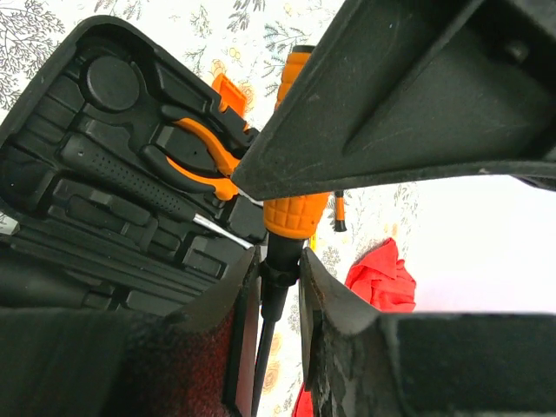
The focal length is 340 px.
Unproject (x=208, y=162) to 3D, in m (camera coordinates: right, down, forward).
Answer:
(-0.061, -0.043, 0.290)

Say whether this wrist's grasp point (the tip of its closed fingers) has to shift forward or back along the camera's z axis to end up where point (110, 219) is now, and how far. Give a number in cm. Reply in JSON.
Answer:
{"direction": "forward", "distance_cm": 8.2}

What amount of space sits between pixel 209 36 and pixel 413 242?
1.870ft

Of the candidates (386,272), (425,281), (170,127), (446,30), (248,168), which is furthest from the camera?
(425,281)

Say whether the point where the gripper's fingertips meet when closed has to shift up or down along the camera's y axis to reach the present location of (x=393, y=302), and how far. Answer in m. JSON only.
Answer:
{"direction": "down", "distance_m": 0.134}

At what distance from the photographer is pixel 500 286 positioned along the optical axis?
60.4cm

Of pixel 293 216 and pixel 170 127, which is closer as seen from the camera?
pixel 293 216

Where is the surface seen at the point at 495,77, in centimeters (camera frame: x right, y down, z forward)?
(5.4, -3.4, 8.4)

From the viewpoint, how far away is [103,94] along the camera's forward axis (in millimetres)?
223

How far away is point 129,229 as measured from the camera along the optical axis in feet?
0.791

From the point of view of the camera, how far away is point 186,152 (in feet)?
0.892

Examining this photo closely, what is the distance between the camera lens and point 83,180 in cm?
22.1

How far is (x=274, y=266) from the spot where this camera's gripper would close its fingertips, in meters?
0.019

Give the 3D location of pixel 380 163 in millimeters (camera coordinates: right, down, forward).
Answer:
(29, -14, 97)

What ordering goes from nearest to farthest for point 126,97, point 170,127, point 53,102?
point 53,102 → point 126,97 → point 170,127

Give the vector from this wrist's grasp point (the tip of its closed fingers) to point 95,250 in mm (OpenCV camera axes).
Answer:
(-124, 7, 77)

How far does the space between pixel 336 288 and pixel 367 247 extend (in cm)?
47.6

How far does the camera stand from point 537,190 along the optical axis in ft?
2.068

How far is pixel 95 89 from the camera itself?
0.718 feet

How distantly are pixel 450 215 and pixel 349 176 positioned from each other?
0.694 m

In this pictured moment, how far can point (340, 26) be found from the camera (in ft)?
0.277

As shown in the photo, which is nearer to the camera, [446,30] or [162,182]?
[446,30]

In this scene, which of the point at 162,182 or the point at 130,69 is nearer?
the point at 130,69

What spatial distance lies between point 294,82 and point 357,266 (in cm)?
45.8

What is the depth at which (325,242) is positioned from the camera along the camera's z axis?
464 mm

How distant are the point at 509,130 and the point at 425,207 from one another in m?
0.689

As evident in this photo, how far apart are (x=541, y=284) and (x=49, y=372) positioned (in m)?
0.721
